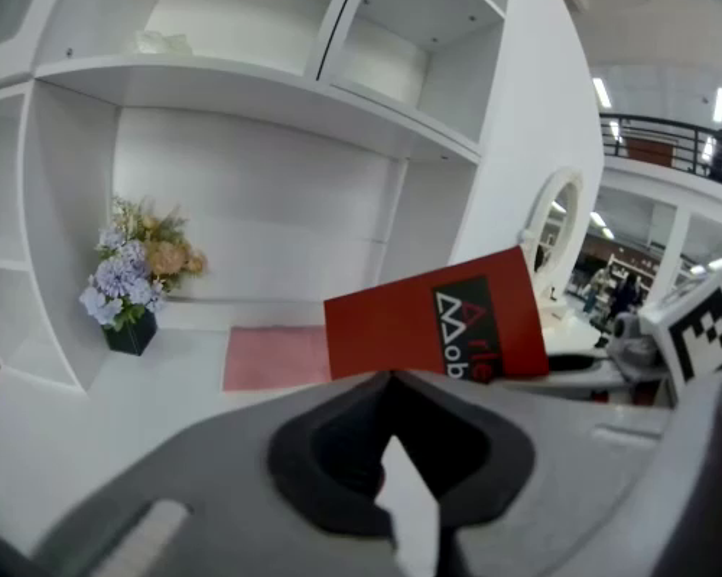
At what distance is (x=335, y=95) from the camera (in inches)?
7.70

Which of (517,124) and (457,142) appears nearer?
(457,142)

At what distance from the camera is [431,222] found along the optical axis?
0.43 meters

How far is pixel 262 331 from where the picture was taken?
0.56 metres

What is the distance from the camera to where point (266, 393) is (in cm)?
43.4

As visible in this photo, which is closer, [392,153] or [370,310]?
[370,310]

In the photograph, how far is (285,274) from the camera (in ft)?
1.75

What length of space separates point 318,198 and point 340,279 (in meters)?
0.22

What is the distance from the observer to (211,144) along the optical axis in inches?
13.48

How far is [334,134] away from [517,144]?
2.353 ft

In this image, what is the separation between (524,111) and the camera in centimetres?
53.2

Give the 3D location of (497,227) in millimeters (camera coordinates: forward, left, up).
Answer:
(743, -540, 237)

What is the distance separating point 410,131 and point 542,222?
917 mm

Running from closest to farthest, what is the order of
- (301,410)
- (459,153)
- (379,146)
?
1. (301,410)
2. (459,153)
3. (379,146)

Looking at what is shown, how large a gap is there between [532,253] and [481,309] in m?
0.98

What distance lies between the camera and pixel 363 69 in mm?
350

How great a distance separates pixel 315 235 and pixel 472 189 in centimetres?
36.4

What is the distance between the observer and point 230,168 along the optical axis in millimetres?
380

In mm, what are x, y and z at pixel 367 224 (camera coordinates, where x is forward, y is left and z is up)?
(549, -16, 167)

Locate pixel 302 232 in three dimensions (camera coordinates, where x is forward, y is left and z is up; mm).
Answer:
(501, 140, 130)

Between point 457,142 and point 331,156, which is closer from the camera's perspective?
point 457,142

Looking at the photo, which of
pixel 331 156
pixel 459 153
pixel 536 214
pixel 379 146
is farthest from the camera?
pixel 536 214

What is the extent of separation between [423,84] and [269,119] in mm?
388
